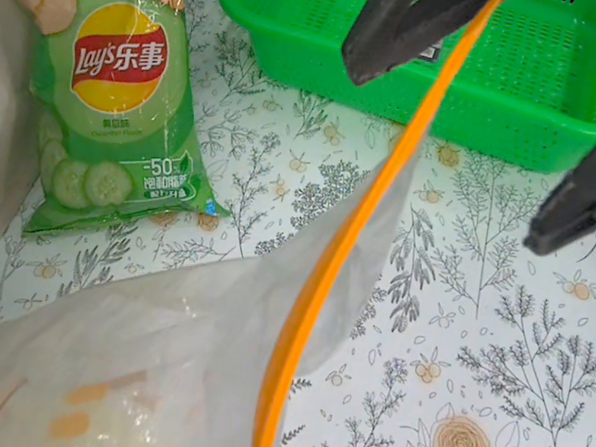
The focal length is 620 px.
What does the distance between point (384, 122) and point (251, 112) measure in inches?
4.85

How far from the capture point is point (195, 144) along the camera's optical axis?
48.4 centimetres

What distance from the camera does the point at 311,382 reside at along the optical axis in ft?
1.512

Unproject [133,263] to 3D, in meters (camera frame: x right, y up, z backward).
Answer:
(-0.135, -0.030, -0.496)

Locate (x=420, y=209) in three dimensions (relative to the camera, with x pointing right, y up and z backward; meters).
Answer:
(0.101, 0.013, -0.539)

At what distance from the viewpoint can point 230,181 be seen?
0.541 m

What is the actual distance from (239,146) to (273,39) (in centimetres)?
9.9

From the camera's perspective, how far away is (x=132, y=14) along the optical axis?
1.441ft

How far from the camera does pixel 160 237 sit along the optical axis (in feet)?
1.674

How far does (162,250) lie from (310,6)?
12.02 inches

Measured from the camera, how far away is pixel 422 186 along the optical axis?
0.550 metres

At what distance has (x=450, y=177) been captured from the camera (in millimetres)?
556

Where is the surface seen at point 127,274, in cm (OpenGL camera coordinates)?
(-13.8, -3.8, -49.1)

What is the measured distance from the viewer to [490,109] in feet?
1.645

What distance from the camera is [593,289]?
513mm

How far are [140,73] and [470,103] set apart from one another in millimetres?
259
